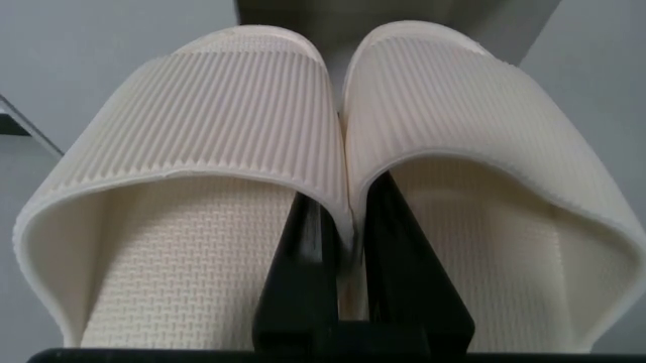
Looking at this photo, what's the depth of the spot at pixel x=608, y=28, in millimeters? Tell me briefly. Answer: In camera coordinates, the spot at pixel x=608, y=28 has a depth of 224 mm.
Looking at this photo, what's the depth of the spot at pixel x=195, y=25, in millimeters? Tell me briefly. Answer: In camera coordinates, the spot at pixel x=195, y=25 has a depth of 184 mm.
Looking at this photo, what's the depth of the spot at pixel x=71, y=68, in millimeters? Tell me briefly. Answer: In camera coordinates, the spot at pixel x=71, y=68 has a depth of 203 mm.
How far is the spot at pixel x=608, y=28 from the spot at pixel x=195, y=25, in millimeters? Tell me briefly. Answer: Going straight from the spot at pixel x=608, y=28 to the spot at pixel x=195, y=25 covers 269 mm.
